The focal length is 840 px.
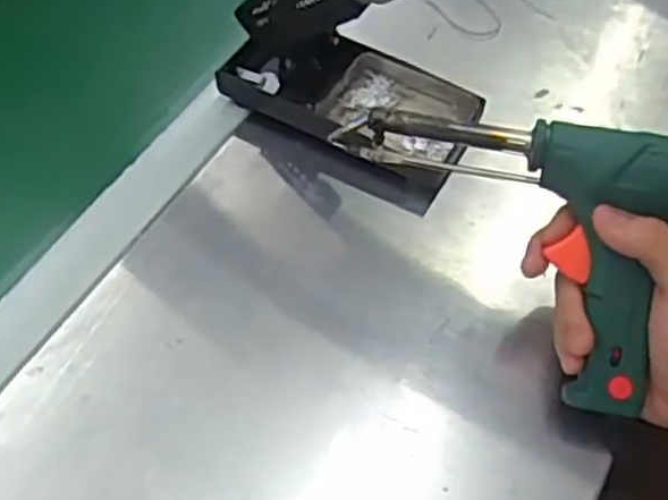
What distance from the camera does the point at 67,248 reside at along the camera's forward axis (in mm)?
524

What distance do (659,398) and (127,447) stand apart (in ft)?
0.903

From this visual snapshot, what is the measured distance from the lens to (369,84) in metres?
0.573

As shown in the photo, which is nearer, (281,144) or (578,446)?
(578,446)

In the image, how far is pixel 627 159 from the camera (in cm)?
40.0

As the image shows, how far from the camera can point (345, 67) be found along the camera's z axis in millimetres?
573

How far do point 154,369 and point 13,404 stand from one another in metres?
0.073

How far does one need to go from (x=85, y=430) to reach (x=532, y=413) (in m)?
0.236

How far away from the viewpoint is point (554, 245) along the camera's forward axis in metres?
0.428

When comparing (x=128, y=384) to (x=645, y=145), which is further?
(x=128, y=384)

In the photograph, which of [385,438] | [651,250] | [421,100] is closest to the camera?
[651,250]

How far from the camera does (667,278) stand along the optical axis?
15.52 inches

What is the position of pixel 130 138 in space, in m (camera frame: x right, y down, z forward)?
(-0.262, -0.144, 1.100)

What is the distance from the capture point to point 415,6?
2.081 ft

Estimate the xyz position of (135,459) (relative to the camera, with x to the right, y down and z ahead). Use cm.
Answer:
(-10.0, 10.6, 43.4)

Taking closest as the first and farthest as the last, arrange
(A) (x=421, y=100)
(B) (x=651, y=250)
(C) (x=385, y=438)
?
(B) (x=651, y=250), (C) (x=385, y=438), (A) (x=421, y=100)

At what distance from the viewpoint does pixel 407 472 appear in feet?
1.412

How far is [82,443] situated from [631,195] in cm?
30.2

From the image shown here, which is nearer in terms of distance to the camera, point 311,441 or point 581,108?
point 311,441

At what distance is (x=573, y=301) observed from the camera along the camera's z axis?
42.8 centimetres

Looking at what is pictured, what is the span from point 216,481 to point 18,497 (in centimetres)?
9.5

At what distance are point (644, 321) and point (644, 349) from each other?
0.015 metres

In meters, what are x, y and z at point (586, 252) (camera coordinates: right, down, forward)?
(0.129, 0.001, 0.421)
